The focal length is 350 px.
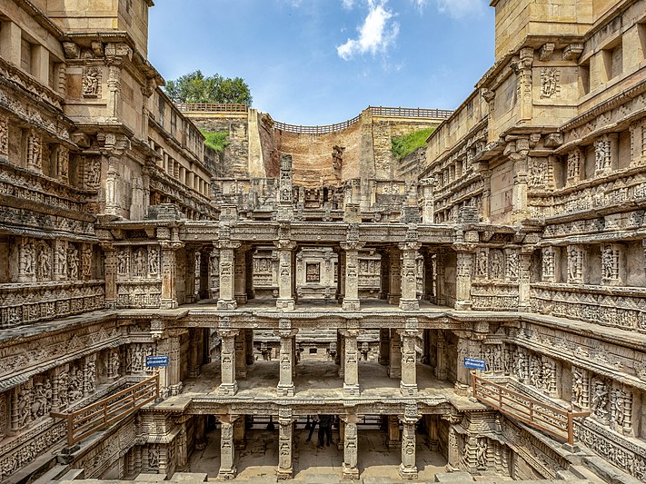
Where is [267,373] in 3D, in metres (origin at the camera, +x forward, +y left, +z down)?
(13.87, 2.18, 5.19)

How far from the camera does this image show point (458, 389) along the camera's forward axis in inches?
467

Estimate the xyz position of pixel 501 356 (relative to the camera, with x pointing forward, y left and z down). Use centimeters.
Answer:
(1176, -601, 384)

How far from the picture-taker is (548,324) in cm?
995

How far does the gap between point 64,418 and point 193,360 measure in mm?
5601

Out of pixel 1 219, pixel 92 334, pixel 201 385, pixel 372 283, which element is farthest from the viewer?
pixel 372 283

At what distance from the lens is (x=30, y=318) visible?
341 inches

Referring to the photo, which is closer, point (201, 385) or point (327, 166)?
point (201, 385)

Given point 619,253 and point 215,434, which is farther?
point 215,434

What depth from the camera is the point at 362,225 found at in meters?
11.6

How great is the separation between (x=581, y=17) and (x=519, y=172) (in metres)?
5.34

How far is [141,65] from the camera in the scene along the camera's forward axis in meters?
12.5

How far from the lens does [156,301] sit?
38.4 ft

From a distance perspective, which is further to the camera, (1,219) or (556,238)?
(556,238)

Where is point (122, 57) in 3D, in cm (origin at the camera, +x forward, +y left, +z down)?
(1135, 646, -593)

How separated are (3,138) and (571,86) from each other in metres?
16.5

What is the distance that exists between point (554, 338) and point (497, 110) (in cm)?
839

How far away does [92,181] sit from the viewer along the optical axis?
37.8 ft

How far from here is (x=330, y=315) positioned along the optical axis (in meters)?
11.3

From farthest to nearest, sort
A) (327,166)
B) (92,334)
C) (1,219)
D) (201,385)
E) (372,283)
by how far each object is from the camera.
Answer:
(327,166) > (372,283) > (201,385) > (92,334) > (1,219)

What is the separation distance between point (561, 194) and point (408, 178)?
655 inches

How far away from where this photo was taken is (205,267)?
16.6 m

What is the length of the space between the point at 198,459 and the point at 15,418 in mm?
6623
